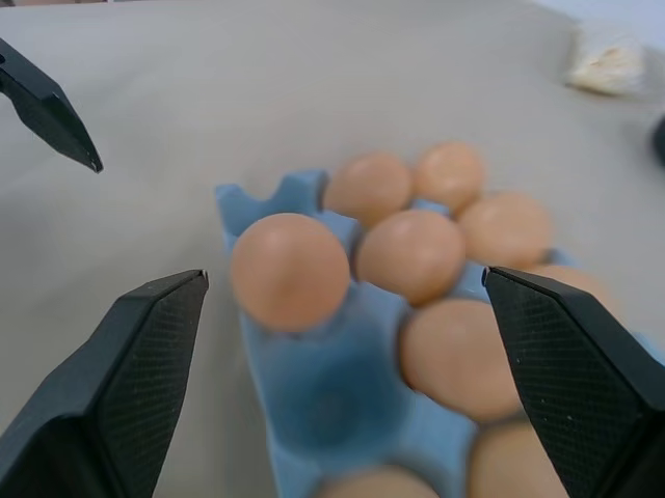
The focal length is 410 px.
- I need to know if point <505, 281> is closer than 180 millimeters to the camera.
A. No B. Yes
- B.
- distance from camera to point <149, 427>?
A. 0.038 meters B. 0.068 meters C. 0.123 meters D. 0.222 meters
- B.
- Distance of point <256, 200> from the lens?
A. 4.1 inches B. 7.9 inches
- B.
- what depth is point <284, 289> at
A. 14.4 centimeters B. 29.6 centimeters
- A.
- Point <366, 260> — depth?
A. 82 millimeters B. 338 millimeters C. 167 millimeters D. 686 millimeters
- C.
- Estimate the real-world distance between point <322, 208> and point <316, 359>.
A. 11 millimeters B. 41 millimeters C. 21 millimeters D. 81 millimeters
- D.
